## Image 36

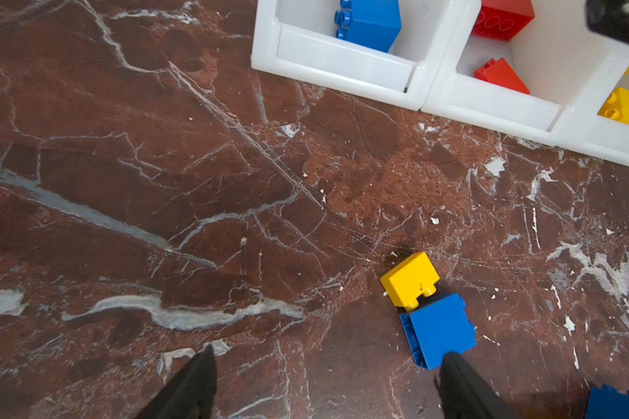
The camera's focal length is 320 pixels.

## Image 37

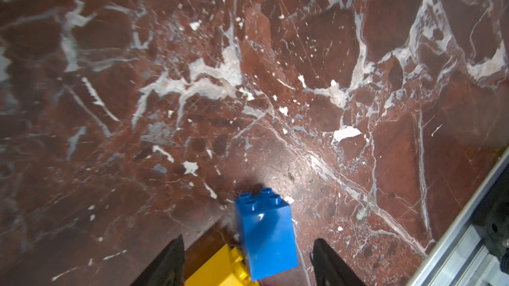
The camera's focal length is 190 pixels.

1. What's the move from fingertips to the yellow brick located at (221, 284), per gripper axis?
left by 1.5cm, down by 3.4cm, forward by 0.5cm
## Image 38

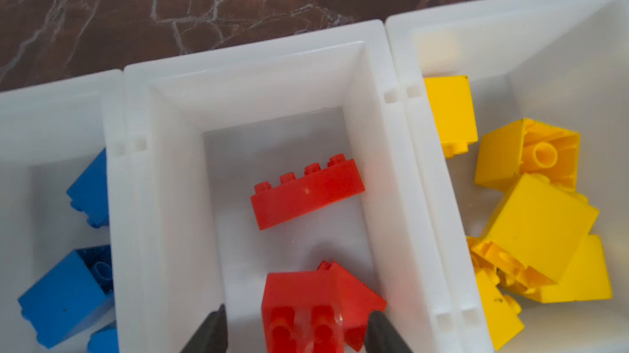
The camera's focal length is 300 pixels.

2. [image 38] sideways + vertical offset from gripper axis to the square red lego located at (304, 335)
right by 0.4cm, down by 1.9cm
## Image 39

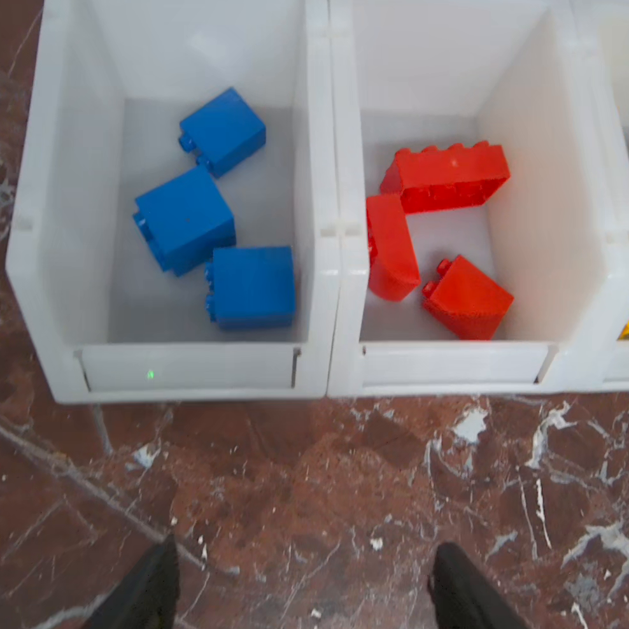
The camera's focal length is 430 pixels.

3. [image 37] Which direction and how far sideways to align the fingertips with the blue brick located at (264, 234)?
right by 1.1cm
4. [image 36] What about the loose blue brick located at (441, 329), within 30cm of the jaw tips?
yes
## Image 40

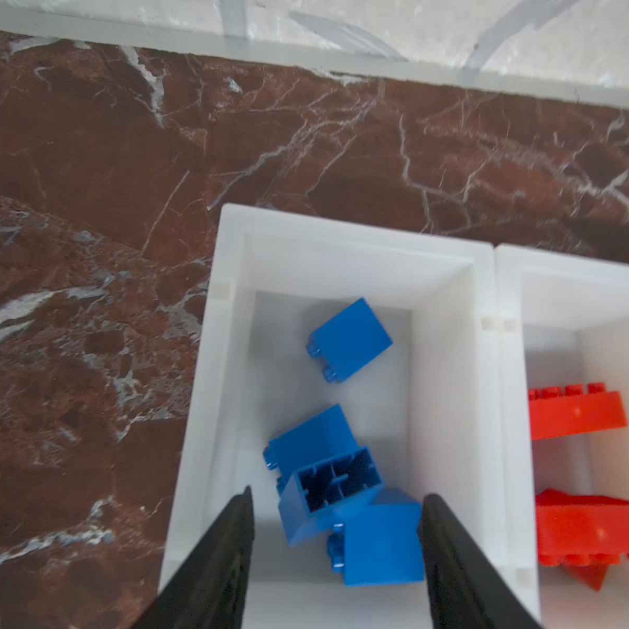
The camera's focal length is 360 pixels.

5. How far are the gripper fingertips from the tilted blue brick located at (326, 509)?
about 6.0cm
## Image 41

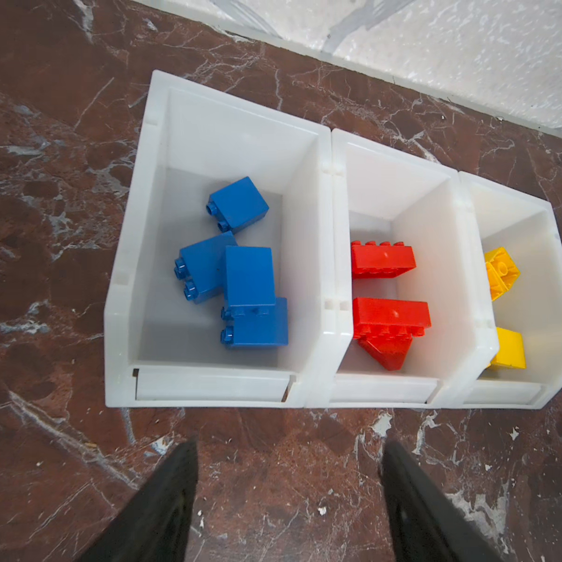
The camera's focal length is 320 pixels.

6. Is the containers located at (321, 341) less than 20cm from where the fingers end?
yes
